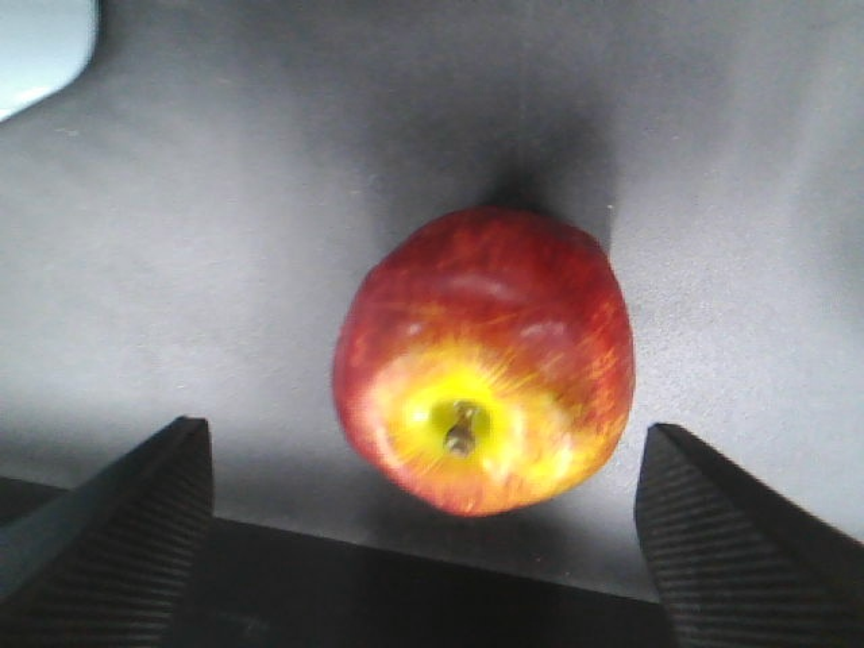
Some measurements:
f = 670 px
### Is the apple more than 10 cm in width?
No

